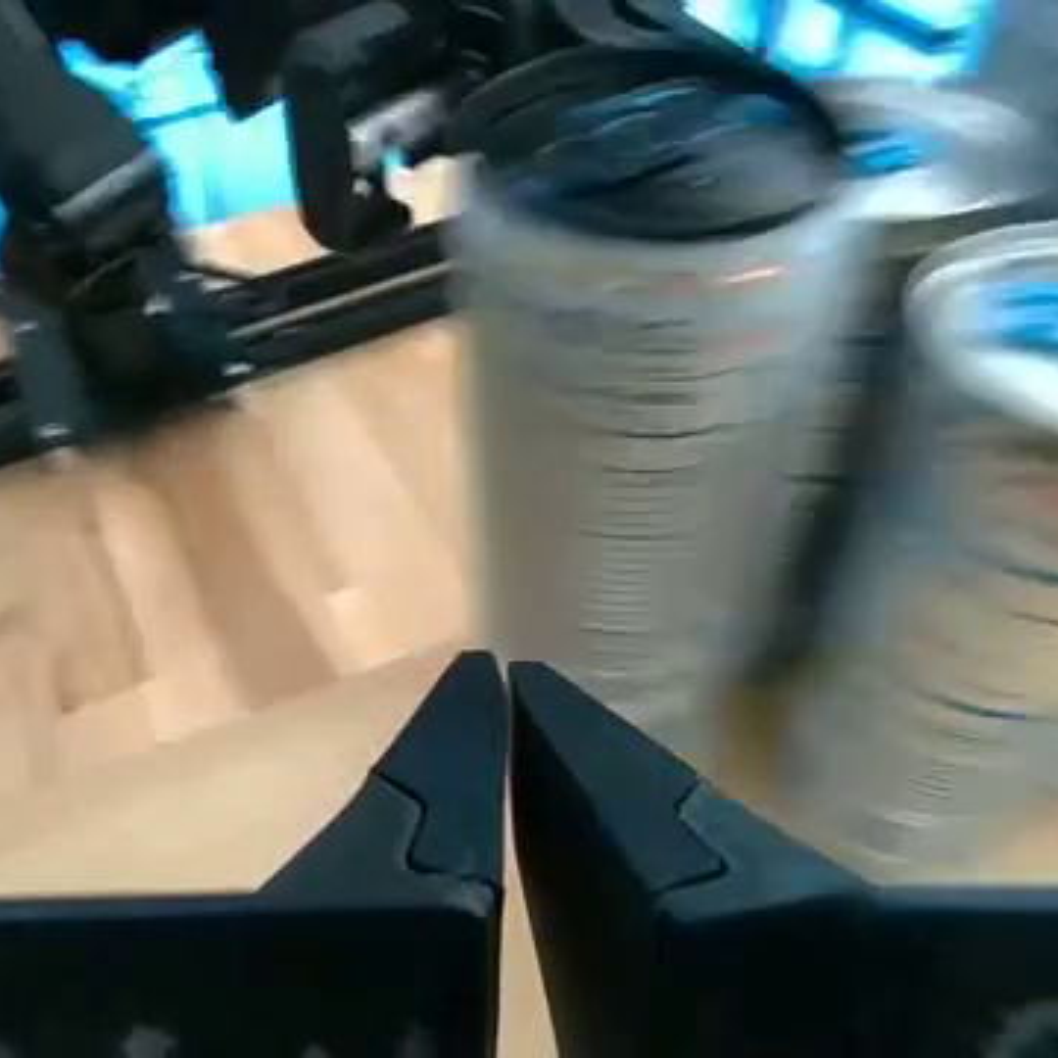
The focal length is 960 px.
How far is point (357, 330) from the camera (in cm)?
59.0
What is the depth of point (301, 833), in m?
0.23
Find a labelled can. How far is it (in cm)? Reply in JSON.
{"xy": [712, 160], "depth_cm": 12.7}
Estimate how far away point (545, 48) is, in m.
0.25
